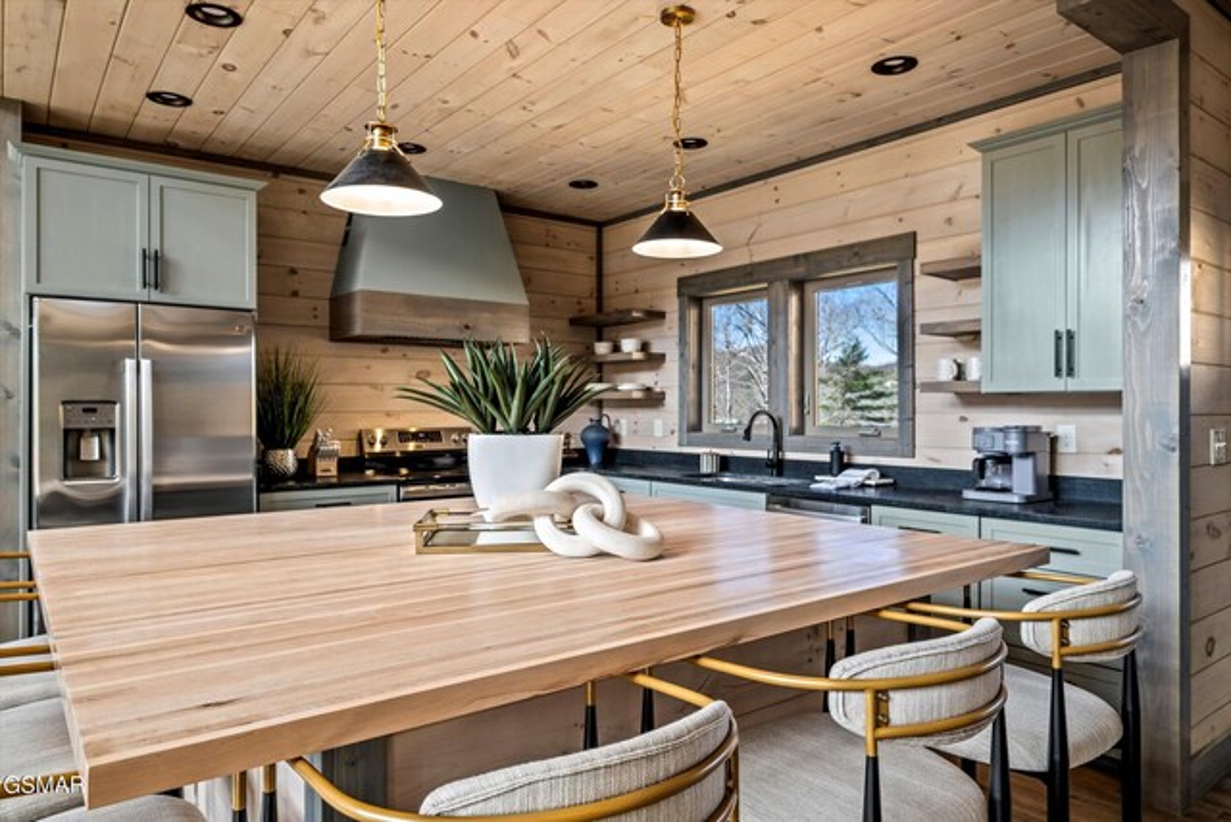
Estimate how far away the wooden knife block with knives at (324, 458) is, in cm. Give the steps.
Edge pixels: (325, 430), (322, 480)
Real span ≈ 25.5 cm
Span in the image = √((325 - 322)² + (480 - 430)²) = 50 px
Focal length ≈ 810 px
Distance = focal length · real span / span in the image = 810 · 25.5 / 50 = 413.1 cm
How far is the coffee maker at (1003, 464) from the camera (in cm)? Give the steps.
Edge pixels: (962, 491), (1052, 491)
Real span ≈ 33.7 cm
Span in the image = 1052 - 962 = 90 px
Distance = focal length · real span / span in the image = 810 · 33.7 / 90 = 303.3 cm
